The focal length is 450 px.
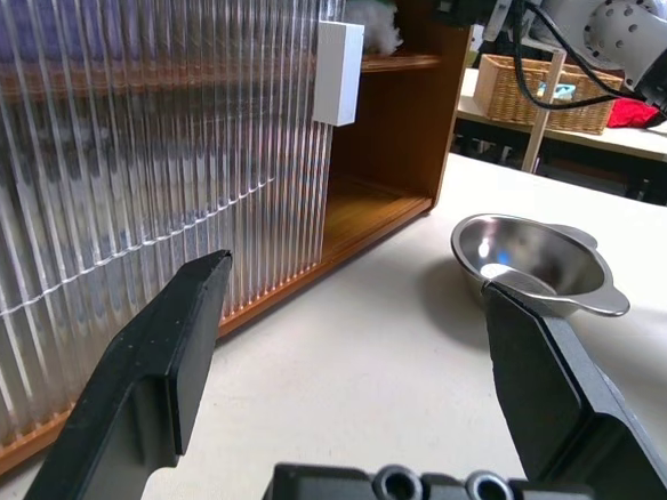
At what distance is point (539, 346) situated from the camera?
0.08 m

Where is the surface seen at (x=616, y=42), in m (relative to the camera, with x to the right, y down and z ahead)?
(0.211, -0.155, 0.331)

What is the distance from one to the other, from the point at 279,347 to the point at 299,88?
16.4cm

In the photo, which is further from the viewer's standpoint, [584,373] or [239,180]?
[239,180]

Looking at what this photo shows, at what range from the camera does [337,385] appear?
0.27 metres

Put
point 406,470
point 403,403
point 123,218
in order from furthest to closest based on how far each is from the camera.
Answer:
point 403,403, point 123,218, point 406,470

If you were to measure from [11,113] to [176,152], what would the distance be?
2.79 inches

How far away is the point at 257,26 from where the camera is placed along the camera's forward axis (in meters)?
0.23

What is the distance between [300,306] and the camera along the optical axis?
33.9 cm

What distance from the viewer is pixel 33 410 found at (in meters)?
0.20

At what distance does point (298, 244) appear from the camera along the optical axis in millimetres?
326

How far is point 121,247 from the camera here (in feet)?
0.68

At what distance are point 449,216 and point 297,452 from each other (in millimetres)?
368

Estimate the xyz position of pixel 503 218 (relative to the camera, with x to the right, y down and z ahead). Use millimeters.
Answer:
(155, -29, 413)

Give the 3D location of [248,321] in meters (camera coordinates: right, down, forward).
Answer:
(-0.060, 0.050, 0.316)

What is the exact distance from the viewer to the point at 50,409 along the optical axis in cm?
20.6

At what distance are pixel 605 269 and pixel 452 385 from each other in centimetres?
16.0

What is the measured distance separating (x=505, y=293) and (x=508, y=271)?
32.9 cm

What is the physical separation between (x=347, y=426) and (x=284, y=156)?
161 millimetres

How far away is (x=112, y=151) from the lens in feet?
0.62

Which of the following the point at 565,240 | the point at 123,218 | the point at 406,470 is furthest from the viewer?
the point at 565,240

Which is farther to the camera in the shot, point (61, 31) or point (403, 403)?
point (403, 403)

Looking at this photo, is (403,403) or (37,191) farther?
(403,403)
